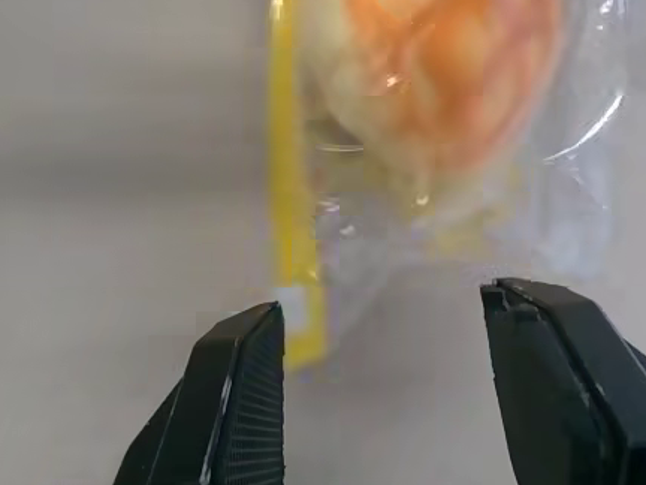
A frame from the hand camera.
1. What's the z-distance of the spot at 244,331 from the camera, in cm? Digits only.
8.2
2. Is the camera more than 32 cm away from the spot at 326,190?
no
3. I'd like the distance from the camera to the spot at 238,351. (in cm) Digits only.
7.7
4. Find the distance between the spot at 522,470 and the camera. (in cm) Digits only.
8.0
5. How far does the spot at 280,407 sit from the spot at 244,331, in cm? Digits only.
1.7
